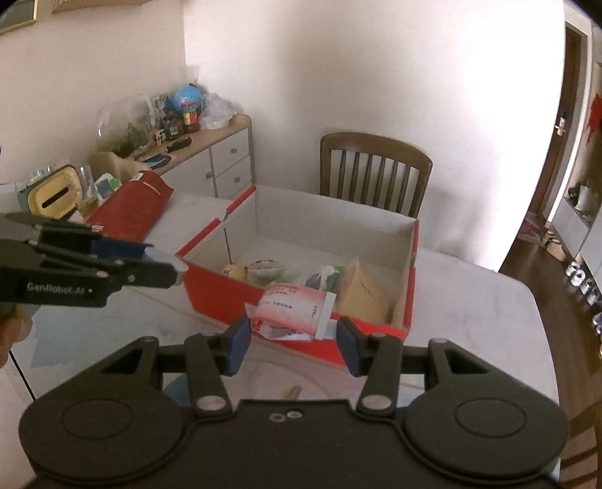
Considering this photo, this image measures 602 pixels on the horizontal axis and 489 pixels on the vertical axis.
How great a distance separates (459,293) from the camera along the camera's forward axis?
16.27 inches

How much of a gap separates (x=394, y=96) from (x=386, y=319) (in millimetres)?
885

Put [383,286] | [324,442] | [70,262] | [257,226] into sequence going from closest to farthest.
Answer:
1. [324,442]
2. [70,262]
3. [383,286]
4. [257,226]

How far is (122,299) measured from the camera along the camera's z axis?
15.81 inches

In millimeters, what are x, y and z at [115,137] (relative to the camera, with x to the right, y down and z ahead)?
(-622, -418, 766)

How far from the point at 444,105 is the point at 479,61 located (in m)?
0.242

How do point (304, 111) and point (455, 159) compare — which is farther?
point (304, 111)

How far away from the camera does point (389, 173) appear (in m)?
1.051

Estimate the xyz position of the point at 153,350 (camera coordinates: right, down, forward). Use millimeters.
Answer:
(-45, 30, 78)

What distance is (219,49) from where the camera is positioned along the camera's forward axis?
953 millimetres

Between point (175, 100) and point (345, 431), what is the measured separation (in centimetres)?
131.4

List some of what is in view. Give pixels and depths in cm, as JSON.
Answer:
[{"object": "pink-and-white packet", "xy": [292, 310], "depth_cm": 14.0}, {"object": "bench", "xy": [470, 320], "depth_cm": 37.0}]

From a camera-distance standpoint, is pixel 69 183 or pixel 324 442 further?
pixel 69 183

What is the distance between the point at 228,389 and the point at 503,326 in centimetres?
42.7

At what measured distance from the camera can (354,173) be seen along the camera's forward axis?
3.648ft

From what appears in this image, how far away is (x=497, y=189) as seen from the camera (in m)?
0.903

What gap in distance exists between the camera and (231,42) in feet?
3.018

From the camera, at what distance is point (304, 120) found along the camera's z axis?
41.86 inches
